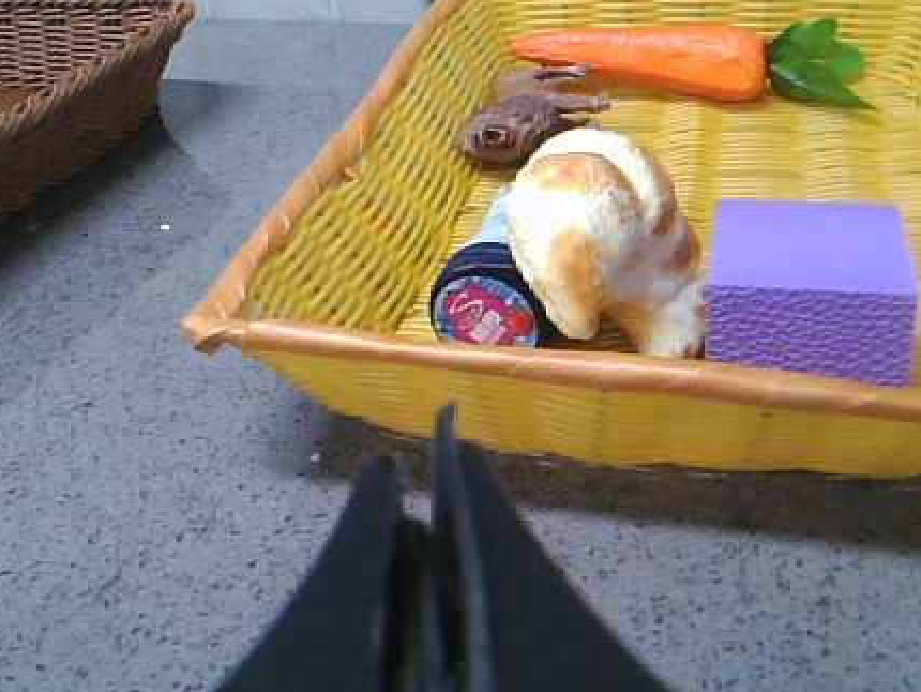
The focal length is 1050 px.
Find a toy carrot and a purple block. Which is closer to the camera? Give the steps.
Toy carrot: at (701, 58), depth ≈ 56.2 cm
Purple block: at (810, 279), depth ≈ 32.3 cm
Depths: 32.3 < 56.2
Closer: purple block
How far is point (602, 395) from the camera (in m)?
0.31
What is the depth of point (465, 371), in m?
0.31
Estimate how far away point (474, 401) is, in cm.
33.2
